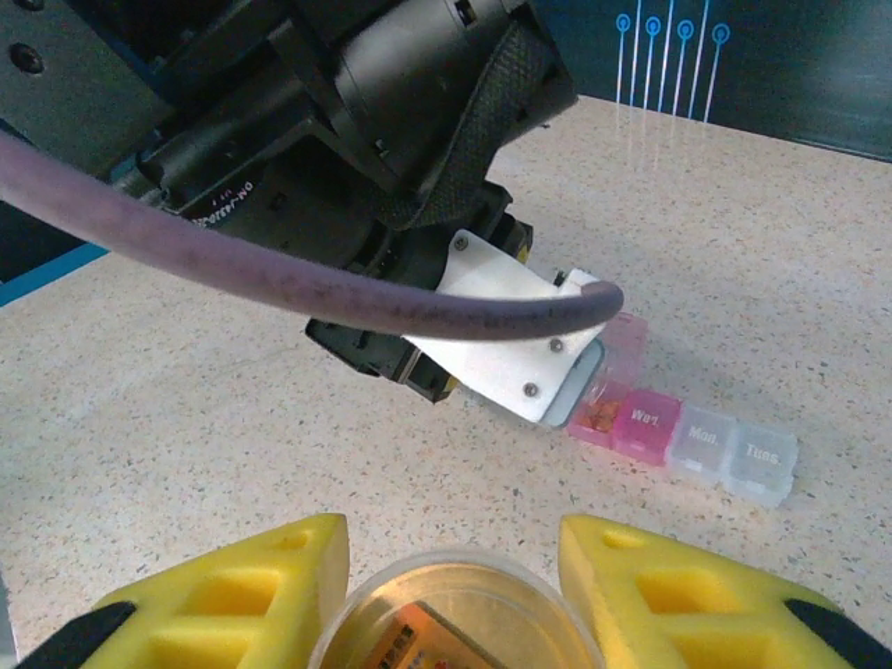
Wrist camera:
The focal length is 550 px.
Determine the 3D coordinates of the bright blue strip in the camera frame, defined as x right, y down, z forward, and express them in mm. (-420, -99, 626)
